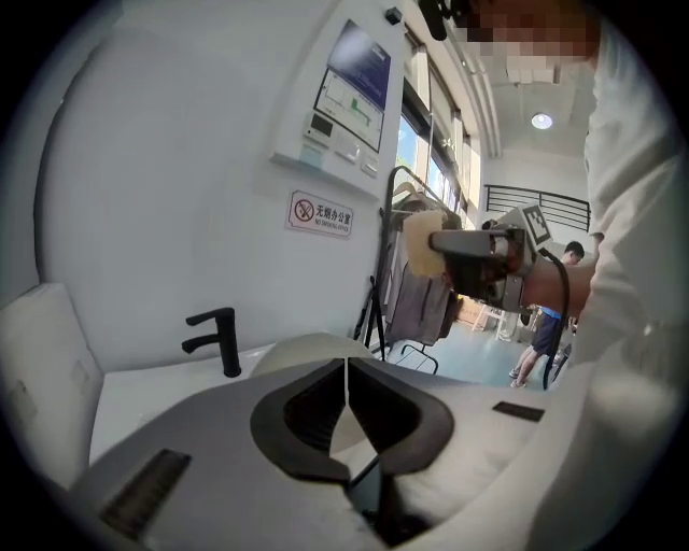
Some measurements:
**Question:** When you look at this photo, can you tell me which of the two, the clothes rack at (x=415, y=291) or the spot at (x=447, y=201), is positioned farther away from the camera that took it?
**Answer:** The spot at (x=447, y=201), it's more distant.

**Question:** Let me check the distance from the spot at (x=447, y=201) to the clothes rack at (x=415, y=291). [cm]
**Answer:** My estimate is 214.7 cm.

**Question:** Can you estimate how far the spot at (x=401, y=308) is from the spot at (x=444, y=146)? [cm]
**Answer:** About 218.7 cm apart.

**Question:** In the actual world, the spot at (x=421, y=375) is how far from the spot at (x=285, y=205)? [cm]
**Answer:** About 48.1 cm.

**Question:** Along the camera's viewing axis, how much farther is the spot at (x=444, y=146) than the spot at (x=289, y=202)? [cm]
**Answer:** The gap is 111.3 cm.

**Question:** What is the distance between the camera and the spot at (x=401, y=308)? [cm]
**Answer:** That's 85.6 cm.

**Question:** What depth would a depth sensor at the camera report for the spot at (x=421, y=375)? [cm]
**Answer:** Its depth is about 7.4 cm.

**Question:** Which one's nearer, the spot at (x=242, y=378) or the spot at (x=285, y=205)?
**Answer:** The spot at (x=242, y=378) sits closer.

